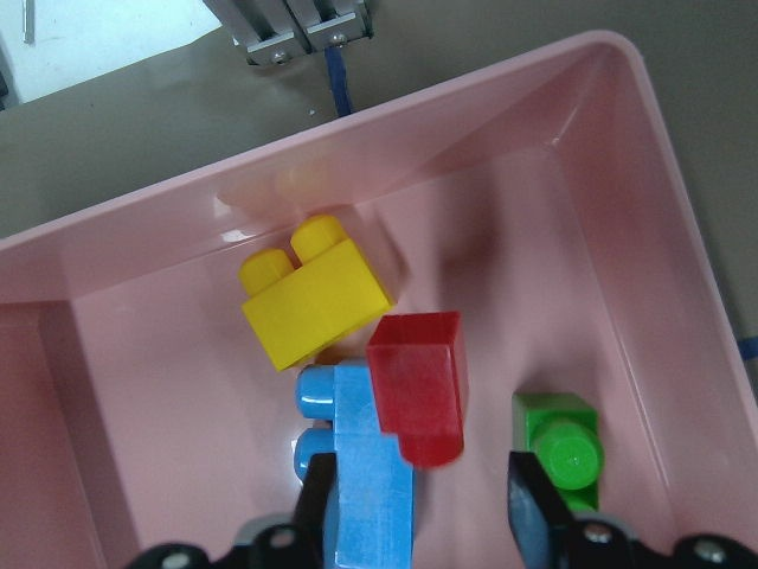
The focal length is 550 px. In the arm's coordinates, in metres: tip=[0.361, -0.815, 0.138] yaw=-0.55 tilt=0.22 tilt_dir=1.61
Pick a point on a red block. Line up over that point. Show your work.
Red block: at (415, 384)
Where the gripper would land: (427, 457)
Error right in the image ~ -0.003 m
Error up in the image ~ 0.026 m
Image right, in the arm's axes = (cos(yaw), sin(yaw)) = (cos(-0.55), sin(-0.55)) = (0.853, -0.523)
Image up, in the arm's axes = (-sin(yaw), cos(yaw)) = (0.523, 0.853)
Move = error right * image right + error up * image up = -0.003 * (0.853, -0.523) + 0.026 * (0.523, 0.853) = (0.011, 0.024) m
Goal = tip + move = (0.361, -0.815) + (0.011, 0.024) = (0.372, -0.791) m
Distance to move = sqrt(0.011**2 + 0.024**2) = 0.026 m
Lined up to begin with (within 0.02 m)? 0.026 >= 0.02, so no
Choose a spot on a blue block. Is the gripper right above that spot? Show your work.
Blue block: at (373, 475)
Where the gripper would land: (427, 457)
Error right in the image ~ -0.030 m
Error up in the image ~ -0.024 m
Image right, in the arm's axes = (cos(yaw), sin(yaw)) = (cos(-0.55), sin(-0.55)) = (0.853, -0.523)
Image up, in the arm's axes = (-sin(yaw), cos(yaw)) = (0.523, 0.853)
Move = error right * image right + error up * image up = -0.030 * (0.853, -0.523) + (-0.024) * (0.523, 0.853) = (-0.038, -0.005) m
Goal = tip + move = (0.361, -0.815) + (-0.038, -0.005) = (0.323, -0.820) m
Distance to move = sqrt((-0.038)**2 + (-0.005)**2) = 0.038 m
Lined up (within 0.02 m)? 0.038 >= 0.02, so no
